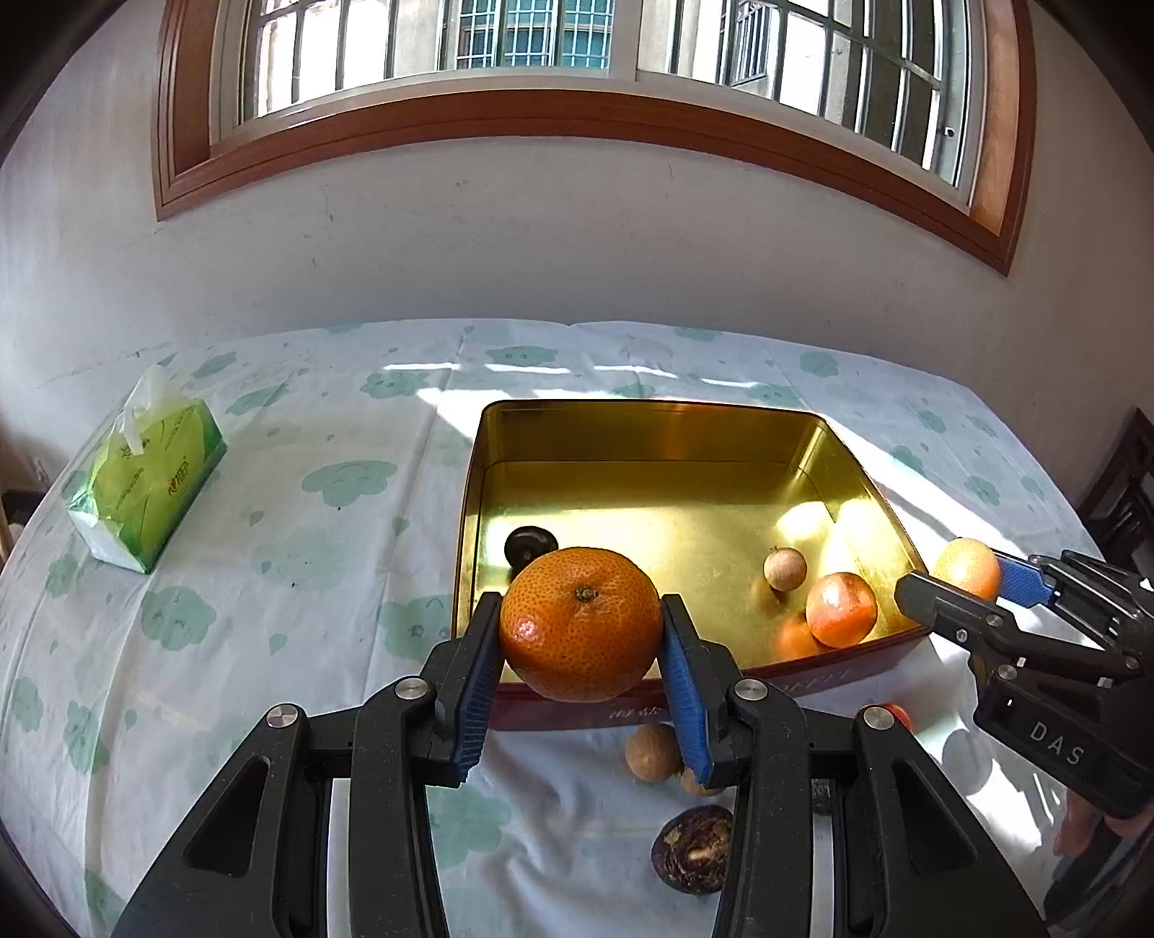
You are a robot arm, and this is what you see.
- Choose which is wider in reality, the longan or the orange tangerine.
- The orange tangerine
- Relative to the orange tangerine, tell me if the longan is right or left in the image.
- Right
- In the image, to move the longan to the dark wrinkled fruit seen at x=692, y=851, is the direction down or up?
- Down
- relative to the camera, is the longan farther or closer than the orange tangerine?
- Farther
